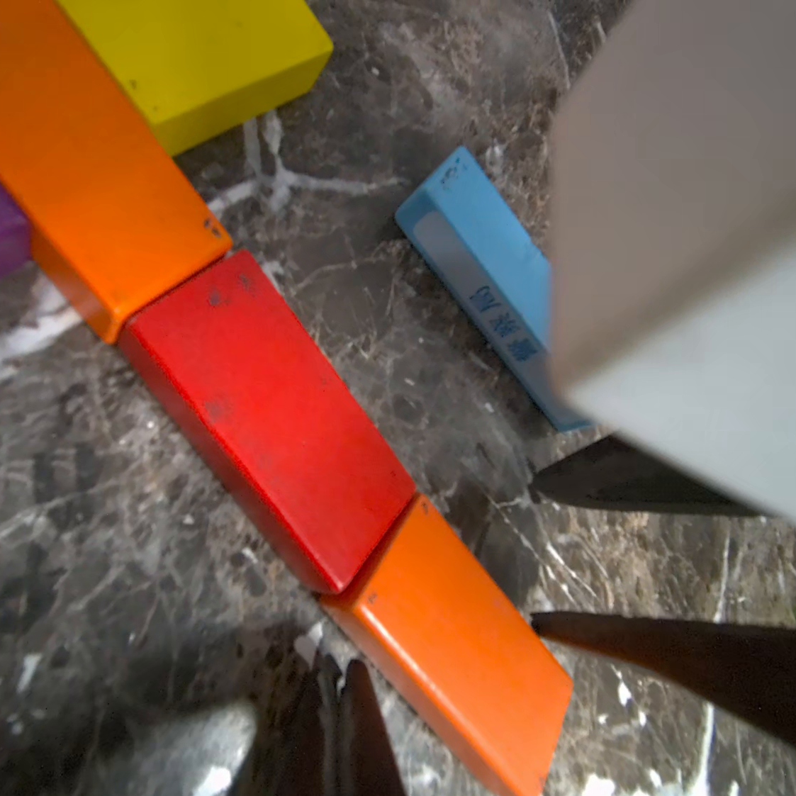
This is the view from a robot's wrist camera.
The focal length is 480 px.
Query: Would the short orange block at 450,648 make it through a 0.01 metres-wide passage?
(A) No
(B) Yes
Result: (A) No
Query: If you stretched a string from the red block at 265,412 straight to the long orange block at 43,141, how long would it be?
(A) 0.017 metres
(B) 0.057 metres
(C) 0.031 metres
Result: (B) 0.057 metres
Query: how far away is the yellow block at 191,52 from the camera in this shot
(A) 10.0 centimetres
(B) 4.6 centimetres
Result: (A) 10.0 centimetres
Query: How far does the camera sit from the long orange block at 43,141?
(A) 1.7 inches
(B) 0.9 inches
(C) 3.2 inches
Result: (C) 3.2 inches
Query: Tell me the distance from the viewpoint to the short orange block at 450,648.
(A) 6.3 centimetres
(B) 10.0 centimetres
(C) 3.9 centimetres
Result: (B) 10.0 centimetres
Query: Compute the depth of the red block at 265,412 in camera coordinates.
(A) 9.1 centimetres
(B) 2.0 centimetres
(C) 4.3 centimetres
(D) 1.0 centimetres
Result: (A) 9.1 centimetres
